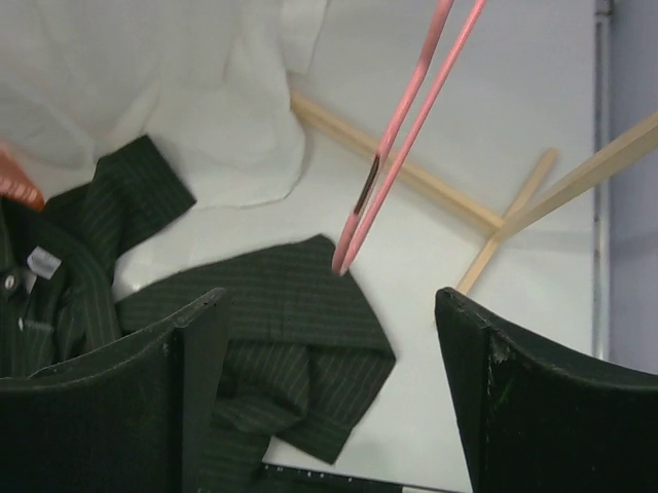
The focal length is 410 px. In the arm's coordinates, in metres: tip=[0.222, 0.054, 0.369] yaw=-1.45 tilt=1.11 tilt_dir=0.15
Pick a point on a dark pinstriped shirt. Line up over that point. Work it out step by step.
Dark pinstriped shirt: at (309, 362)
Spot straight below the gripper: (348, 326)
Gap right in the image ≈ -0.045 m
Gap up in the image ≈ -0.040 m
Image right, in the arm's axes = (cos(yaw), sin(yaw)) = (cos(-1.45), sin(-1.45)) = (0.121, -0.993)
Image up, in the arm's axes = (-sin(yaw), cos(yaw)) = (0.993, 0.121)
Move = gap right · image right + gap up · image up = -0.045 · (0.121, -0.993) + (-0.040) · (0.993, 0.121) = (-0.045, 0.040) m
Target = tip + move = (0.222, 0.054) + (-0.045, 0.040) = (0.177, 0.094) m
Length of the move = √((-0.045)² + 0.040²) = 0.060 m
Already lined up (within 0.02 m)? 0.060 ≥ 0.02, so no
